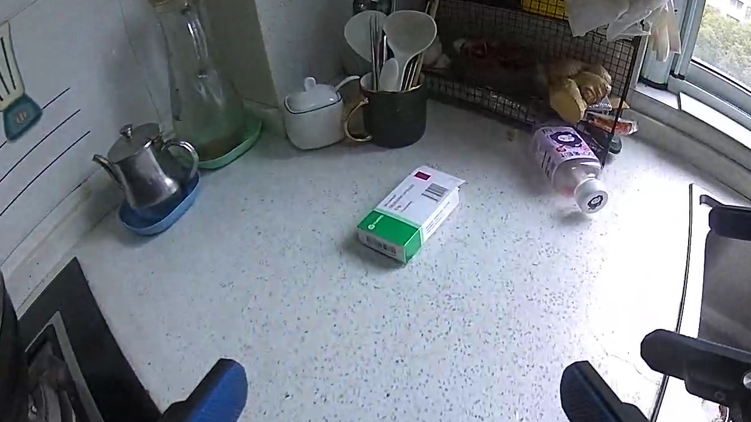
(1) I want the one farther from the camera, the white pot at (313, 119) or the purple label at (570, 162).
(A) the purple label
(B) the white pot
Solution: B
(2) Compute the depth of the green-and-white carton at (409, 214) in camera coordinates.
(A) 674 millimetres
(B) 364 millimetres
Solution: B
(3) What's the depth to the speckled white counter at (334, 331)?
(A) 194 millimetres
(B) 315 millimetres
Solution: B
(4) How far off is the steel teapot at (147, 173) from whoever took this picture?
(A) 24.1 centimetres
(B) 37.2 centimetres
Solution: B
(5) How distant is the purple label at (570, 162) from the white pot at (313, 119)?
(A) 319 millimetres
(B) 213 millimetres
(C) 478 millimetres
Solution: A
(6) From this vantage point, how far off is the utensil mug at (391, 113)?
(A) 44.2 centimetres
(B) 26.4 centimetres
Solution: A
